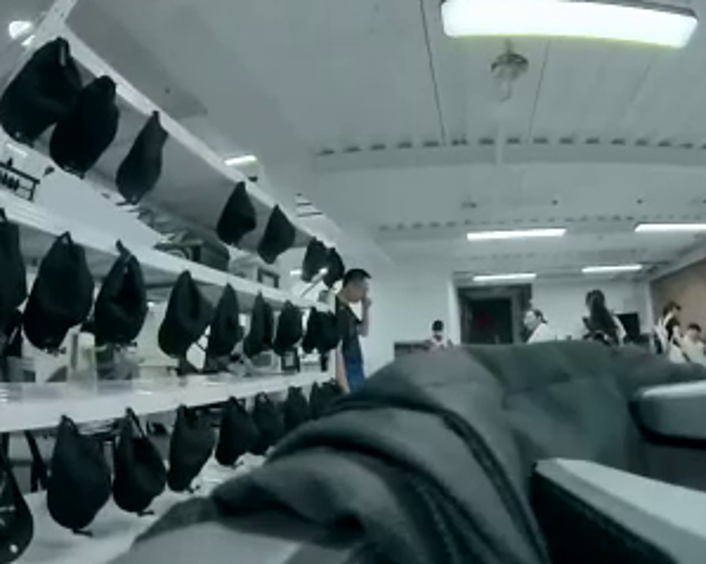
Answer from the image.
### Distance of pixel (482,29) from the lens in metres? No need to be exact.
1.3

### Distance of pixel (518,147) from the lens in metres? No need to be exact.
2.7

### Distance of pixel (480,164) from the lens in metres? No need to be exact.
2.8

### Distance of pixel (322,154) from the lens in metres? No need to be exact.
3.4

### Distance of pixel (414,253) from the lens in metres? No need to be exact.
4.8

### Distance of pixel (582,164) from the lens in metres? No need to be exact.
2.5

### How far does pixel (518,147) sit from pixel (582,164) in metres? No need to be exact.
0.6

